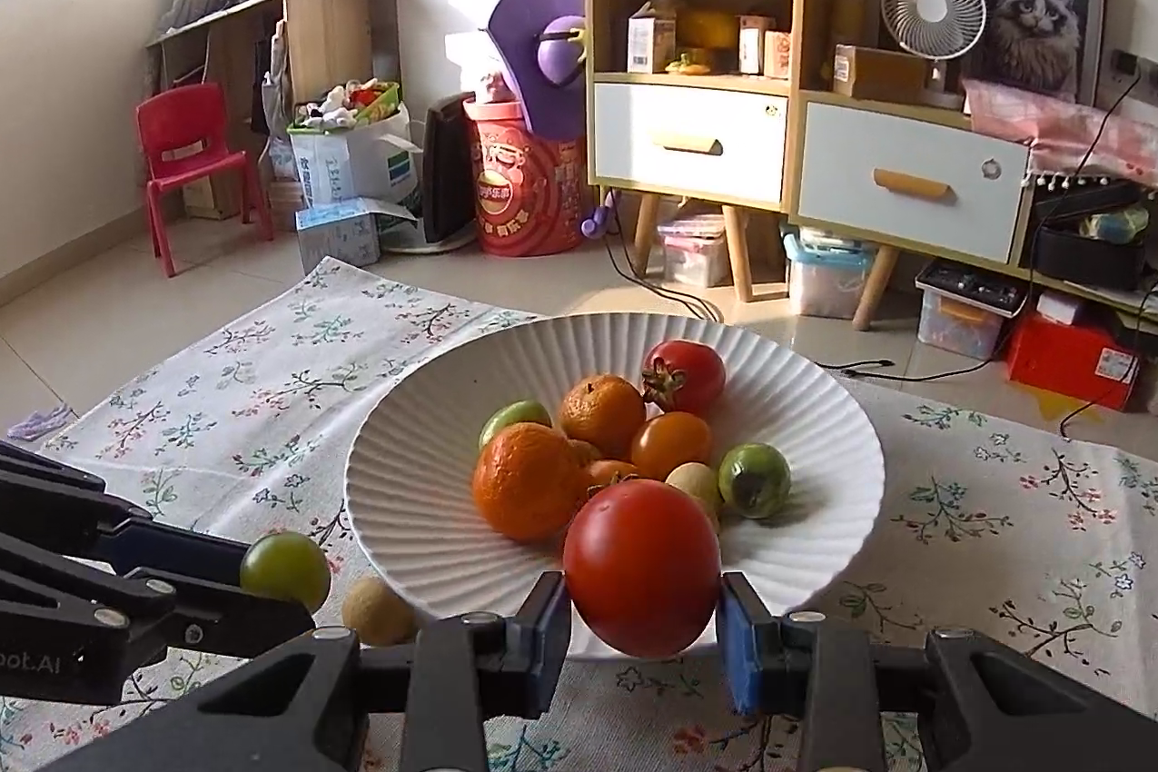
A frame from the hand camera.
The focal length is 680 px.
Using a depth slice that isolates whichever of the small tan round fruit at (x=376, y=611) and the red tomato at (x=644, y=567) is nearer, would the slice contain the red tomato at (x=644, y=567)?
yes
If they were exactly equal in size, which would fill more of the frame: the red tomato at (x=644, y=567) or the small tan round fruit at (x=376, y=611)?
the red tomato
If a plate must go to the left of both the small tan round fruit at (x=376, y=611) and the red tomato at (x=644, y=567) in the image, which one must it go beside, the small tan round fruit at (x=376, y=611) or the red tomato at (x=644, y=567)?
the small tan round fruit
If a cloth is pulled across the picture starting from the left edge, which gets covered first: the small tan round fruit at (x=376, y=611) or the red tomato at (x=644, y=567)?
the small tan round fruit
